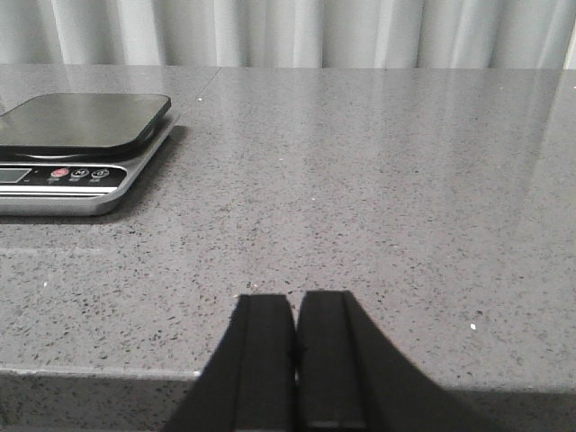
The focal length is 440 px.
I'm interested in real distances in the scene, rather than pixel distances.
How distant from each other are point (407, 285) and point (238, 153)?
0.734ft

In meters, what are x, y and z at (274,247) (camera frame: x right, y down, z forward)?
(-0.007, 0.027, 0.283)

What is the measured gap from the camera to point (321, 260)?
27.1 centimetres

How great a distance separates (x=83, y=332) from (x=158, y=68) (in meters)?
0.609

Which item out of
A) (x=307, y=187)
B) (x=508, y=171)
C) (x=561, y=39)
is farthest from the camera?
(x=561, y=39)

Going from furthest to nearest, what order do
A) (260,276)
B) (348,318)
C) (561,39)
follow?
(561,39), (260,276), (348,318)

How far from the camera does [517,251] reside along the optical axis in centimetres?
28.2

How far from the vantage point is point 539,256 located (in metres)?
0.277

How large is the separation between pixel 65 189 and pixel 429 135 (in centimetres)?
34.7

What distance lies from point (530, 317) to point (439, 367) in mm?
66

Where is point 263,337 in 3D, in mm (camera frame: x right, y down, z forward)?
(-4, 27, 90)

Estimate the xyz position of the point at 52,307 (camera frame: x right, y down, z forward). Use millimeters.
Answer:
(-122, 53, 234)

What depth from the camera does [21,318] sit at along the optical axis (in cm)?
22.7

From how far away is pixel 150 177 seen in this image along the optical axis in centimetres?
37.1

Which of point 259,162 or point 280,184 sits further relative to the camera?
point 259,162

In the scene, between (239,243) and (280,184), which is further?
(280,184)

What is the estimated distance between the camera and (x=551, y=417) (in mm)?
197

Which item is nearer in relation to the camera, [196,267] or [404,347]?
[404,347]

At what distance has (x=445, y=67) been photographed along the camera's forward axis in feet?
2.478

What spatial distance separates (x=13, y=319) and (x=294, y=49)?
0.643 meters

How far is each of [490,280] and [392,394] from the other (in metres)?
0.212

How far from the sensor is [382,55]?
2.473 ft

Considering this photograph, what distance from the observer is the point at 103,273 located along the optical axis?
260 mm
